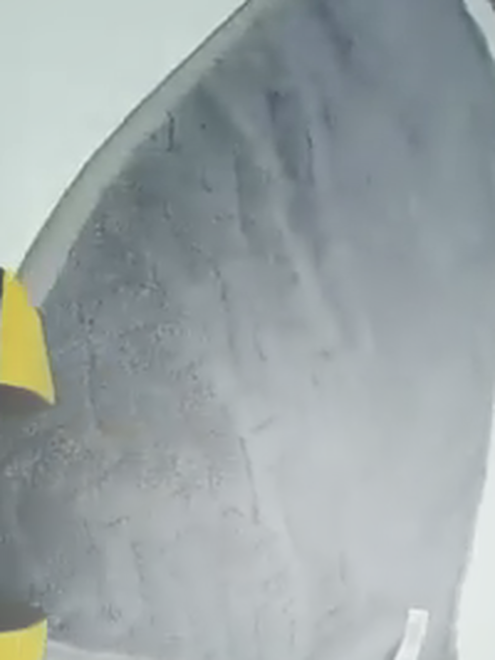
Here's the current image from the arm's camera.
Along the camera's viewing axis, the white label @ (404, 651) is 0.24 m out.
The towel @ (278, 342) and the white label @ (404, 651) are 0.19 m apart.
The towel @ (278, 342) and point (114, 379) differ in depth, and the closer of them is point (114, 379).
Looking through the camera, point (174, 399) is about 0.15 m away.
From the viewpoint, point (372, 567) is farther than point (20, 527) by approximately 0.11 m.
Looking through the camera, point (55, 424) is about 0.13 m away.
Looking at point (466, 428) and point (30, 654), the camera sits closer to point (30, 654).
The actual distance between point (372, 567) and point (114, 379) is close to 0.16 m.
